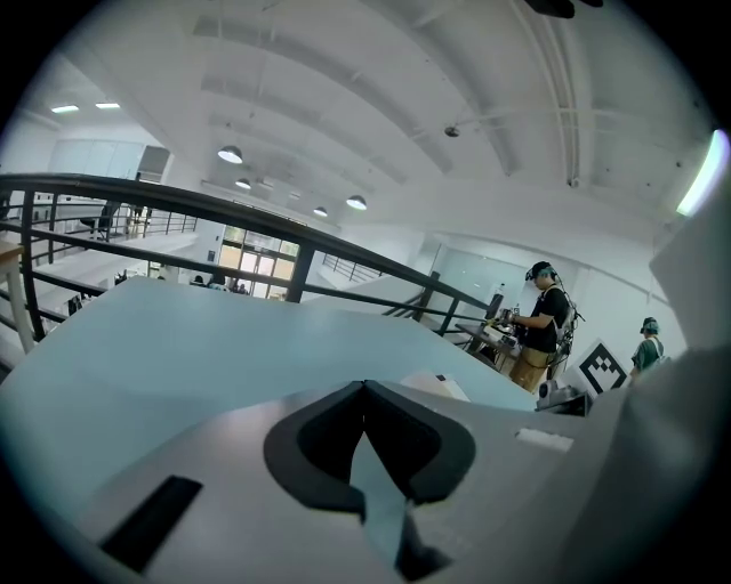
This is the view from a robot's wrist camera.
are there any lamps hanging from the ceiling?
yes, there are a few
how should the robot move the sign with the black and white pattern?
hold it by its edges
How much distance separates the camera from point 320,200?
About 6.18 m
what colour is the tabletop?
the tabletop is light blue.
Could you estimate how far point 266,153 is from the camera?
About 3.92 m
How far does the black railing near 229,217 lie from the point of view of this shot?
About 0.46 m
